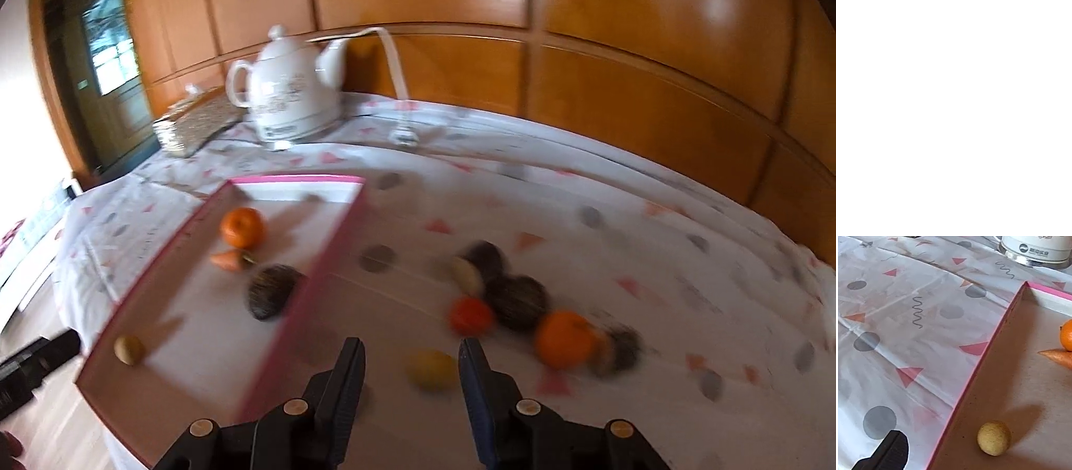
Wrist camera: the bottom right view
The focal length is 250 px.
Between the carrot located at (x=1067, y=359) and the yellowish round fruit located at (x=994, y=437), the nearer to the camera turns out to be the yellowish round fruit.
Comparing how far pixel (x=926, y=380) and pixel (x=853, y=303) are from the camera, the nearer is pixel (x=926, y=380).
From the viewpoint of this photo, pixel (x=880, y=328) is 28.6 cm away.
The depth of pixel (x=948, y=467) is 17.3 cm.
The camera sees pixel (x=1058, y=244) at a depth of 40.8 cm.
